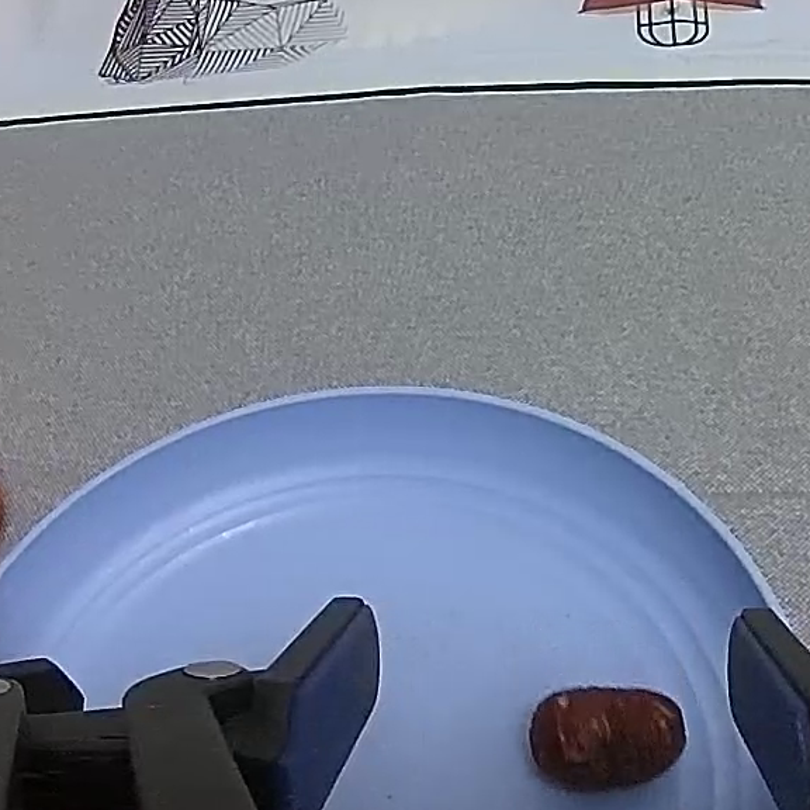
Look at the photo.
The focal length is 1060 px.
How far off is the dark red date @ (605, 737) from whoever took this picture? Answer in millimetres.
About 208mm.
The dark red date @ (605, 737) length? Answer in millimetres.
33mm or so.
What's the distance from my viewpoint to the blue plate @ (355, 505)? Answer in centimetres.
About 26.9cm.
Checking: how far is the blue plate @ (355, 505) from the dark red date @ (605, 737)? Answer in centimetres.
That's roughly 9.6cm.
